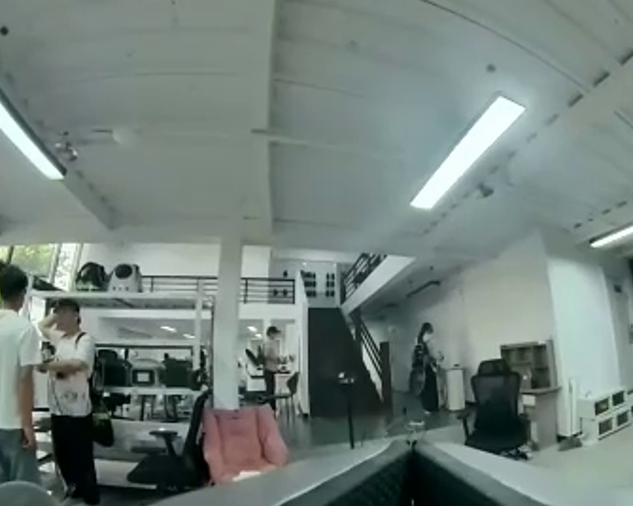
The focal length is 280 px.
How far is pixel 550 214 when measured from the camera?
2.79m

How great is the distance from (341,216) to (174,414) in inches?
154.96

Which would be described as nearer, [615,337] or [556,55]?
[556,55]

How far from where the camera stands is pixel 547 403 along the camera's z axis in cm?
236.6

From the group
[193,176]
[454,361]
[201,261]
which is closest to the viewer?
[193,176]

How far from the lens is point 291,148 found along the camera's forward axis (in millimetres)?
2403

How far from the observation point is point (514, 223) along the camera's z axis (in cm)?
311.1

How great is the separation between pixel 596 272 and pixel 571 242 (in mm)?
671

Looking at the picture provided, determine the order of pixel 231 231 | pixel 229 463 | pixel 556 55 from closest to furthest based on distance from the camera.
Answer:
1. pixel 556 55
2. pixel 229 463
3. pixel 231 231

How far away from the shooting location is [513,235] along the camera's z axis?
3.42m

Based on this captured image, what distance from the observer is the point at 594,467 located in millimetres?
1322

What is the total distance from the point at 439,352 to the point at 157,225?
4679 millimetres

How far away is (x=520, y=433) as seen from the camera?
181.6cm

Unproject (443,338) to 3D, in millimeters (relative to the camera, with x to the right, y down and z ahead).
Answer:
(2284, 1580, 4736)

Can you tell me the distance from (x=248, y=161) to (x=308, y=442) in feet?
10.05

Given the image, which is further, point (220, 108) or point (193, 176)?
point (193, 176)

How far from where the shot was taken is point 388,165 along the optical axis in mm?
2486

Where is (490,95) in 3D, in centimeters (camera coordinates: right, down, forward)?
(108.1, -112.8, 161.1)

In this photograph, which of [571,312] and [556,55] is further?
[571,312]

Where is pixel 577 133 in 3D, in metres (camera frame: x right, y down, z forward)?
(1.848, -1.021, 1.531)

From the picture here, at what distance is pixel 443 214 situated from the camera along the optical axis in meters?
3.15

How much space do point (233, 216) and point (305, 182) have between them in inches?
43.85

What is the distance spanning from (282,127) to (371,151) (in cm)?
69.9
